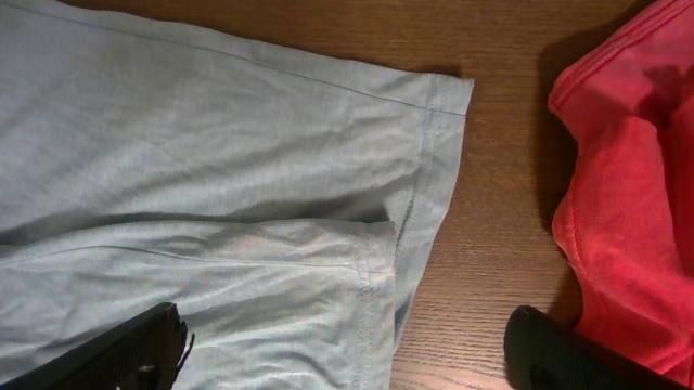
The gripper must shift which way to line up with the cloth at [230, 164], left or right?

Left, no doubt.

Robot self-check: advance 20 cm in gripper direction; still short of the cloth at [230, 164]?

no

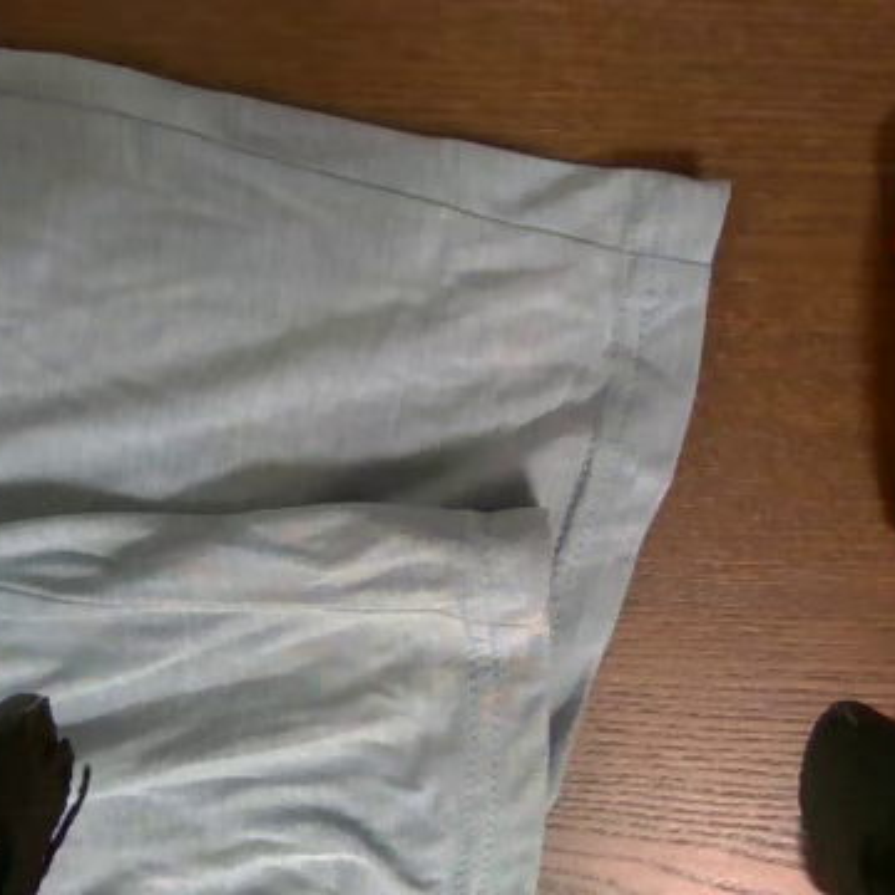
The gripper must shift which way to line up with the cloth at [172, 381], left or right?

Left, no doubt.

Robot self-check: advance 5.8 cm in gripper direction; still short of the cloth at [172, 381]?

yes

